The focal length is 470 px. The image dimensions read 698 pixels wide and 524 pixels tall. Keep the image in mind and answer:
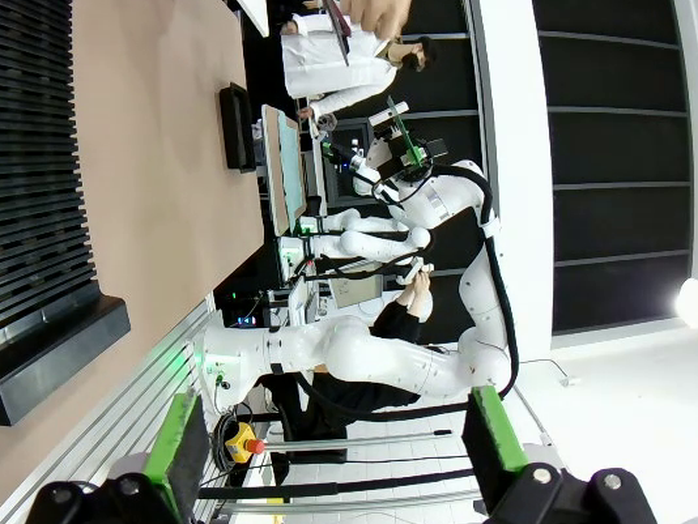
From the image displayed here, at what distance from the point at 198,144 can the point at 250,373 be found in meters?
0.561

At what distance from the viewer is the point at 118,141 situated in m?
0.462

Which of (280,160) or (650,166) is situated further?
(650,166)

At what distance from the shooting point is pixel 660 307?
17.439 feet

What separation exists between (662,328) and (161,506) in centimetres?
668.8

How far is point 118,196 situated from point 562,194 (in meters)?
5.312

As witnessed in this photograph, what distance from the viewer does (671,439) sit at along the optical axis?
3.264 meters

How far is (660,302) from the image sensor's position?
5292 millimetres

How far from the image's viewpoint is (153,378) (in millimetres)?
797

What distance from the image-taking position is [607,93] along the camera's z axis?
4.666 metres

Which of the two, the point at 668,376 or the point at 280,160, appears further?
the point at 668,376

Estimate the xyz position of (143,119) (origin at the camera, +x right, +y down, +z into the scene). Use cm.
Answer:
(-25.4, -17.7, 53.1)

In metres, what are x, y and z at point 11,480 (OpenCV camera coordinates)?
(-0.231, 0.149, 0.240)

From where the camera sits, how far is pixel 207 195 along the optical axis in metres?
0.778

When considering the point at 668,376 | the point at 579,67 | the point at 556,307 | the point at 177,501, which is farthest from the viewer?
the point at 556,307

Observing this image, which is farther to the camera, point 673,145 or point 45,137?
point 673,145

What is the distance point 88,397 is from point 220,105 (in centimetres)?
68.2

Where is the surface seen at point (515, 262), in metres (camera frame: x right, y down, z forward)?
(1.831, -0.002, 4.990)

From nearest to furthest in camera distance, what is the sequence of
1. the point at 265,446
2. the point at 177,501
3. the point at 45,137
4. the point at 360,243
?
1. the point at 177,501
2. the point at 45,137
3. the point at 265,446
4. the point at 360,243

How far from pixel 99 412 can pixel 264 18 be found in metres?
1.394

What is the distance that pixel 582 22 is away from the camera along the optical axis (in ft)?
14.627

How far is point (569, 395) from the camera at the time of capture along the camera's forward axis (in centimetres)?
434.8

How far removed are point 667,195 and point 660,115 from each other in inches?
38.99
